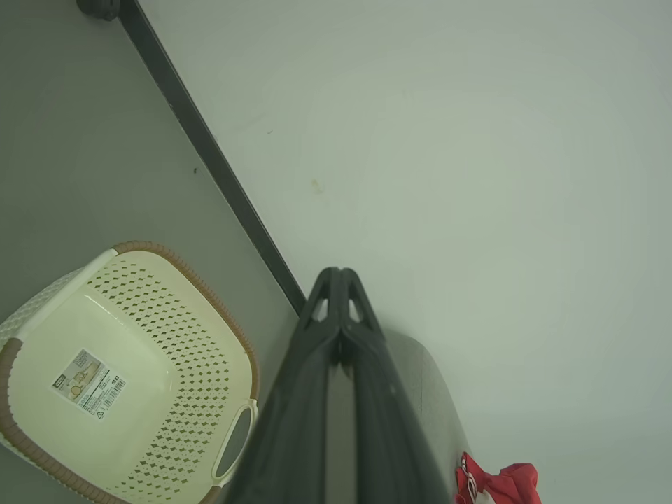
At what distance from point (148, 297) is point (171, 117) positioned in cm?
38.7

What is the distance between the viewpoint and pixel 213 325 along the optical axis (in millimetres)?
470

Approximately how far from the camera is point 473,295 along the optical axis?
75.0 centimetres

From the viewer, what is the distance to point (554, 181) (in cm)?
59.0

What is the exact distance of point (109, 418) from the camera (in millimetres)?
448

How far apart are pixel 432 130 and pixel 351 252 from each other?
0.974ft

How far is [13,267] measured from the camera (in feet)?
1.280

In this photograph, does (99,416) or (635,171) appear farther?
(635,171)

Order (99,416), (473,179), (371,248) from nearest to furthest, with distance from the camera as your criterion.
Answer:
(99,416) → (473,179) → (371,248)

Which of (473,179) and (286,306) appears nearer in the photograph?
(473,179)

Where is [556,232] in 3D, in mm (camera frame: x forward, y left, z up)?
(634, -417, 38)

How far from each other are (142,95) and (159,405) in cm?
55.0

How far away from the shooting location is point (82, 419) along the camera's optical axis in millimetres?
418

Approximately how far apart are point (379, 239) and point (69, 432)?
0.595 meters

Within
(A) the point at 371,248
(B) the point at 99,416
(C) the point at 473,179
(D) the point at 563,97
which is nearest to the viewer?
(B) the point at 99,416

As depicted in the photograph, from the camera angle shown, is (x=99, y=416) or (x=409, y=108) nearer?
(x=99, y=416)

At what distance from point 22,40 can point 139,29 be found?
0.603ft

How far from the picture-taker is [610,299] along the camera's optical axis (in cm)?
68.1

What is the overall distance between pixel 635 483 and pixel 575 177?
1.125 meters

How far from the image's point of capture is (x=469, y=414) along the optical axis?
3.225 feet

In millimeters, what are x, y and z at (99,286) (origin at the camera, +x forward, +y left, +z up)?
(432, 308, -45)

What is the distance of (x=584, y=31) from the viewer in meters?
0.472

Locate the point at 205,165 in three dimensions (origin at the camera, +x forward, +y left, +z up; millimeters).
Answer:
(699, 266, 177)
